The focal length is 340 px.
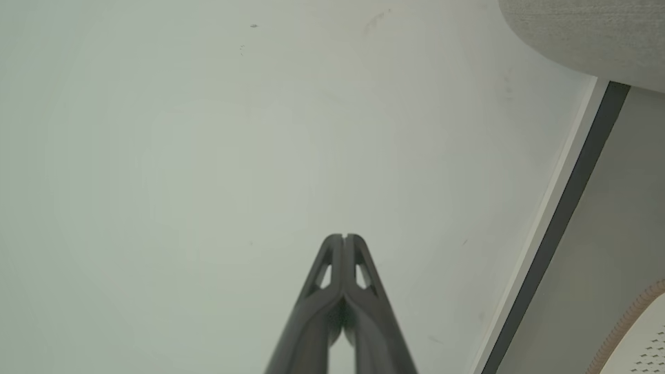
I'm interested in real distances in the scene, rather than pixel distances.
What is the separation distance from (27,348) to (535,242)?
1131 mm

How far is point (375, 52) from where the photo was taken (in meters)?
0.51

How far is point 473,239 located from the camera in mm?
638

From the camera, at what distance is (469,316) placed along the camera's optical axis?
718mm

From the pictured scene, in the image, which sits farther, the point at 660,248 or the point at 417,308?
the point at 417,308

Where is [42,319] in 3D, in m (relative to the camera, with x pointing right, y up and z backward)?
(-0.622, -0.281, -0.689)

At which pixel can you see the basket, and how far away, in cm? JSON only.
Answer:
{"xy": [652, 334], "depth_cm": 32.9}

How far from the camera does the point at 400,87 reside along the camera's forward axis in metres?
0.52

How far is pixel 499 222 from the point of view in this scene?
625 millimetres

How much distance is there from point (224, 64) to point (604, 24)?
0.45 meters

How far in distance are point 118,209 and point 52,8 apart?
308mm

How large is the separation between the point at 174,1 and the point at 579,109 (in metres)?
0.64

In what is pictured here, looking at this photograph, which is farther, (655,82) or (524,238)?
(524,238)

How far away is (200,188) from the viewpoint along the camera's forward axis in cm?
58.4

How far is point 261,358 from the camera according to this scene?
0.75 meters

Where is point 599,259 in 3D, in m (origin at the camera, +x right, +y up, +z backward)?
(0.467, -0.124, -0.542)

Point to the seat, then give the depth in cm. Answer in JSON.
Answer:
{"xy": [639, 17], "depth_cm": 19.0}

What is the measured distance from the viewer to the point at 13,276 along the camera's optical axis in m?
0.64
